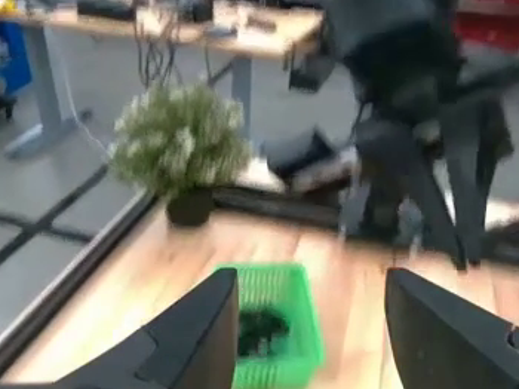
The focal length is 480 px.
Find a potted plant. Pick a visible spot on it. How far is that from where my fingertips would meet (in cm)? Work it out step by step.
Where the fingertips would meet: at (315, 293), depth ≈ 11.0 cm
Potted plant: at (180, 150), depth ≈ 62.3 cm
Forward = object depth − fingertip depth = 62.3 − 11.0 = 51.3 cm
Right of the fingertips ≈ -12.8 cm
Down from the fingertips ≈ -9.5 cm
Distance = √(forward² + right² + down²) = √(51.3² + (-12.8)² + (-9.5)²) = 53.7 cm
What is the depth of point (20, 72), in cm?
306.2
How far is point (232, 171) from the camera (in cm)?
67.5
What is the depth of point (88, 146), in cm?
275.7
